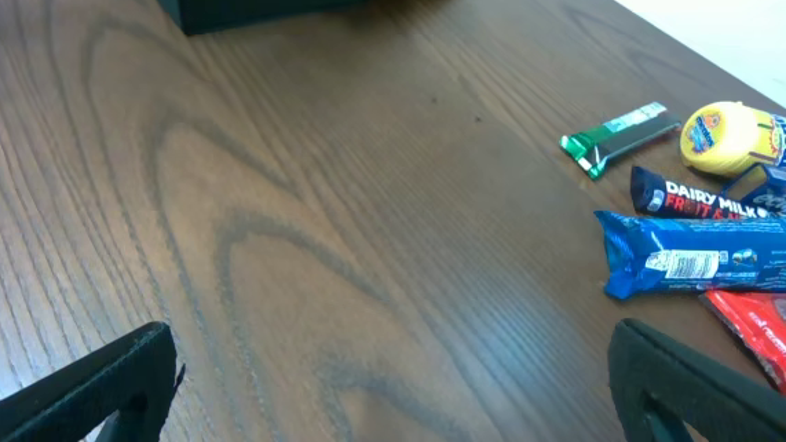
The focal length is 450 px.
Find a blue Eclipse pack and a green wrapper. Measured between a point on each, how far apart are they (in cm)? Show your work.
Blue Eclipse pack: at (749, 254), depth ≈ 26.5 cm
Green wrapper: at (592, 146), depth ≈ 33.3 cm
Offset in the image plane ≈ 9.5 cm
Depth offset = 33.3 − 26.5 = 6.8 cm
Distance = √(offset in the image plane² + depth offset²) = √(9.5² + 6.8²) = 11.7 cm
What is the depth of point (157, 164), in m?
0.26
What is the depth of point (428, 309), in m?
0.24
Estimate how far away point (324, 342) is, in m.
0.21
